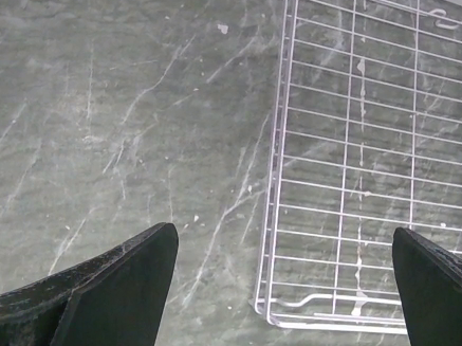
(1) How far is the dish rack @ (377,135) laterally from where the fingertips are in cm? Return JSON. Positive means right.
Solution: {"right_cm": 10.9}
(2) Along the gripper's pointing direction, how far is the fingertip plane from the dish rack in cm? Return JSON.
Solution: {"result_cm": 29.8}
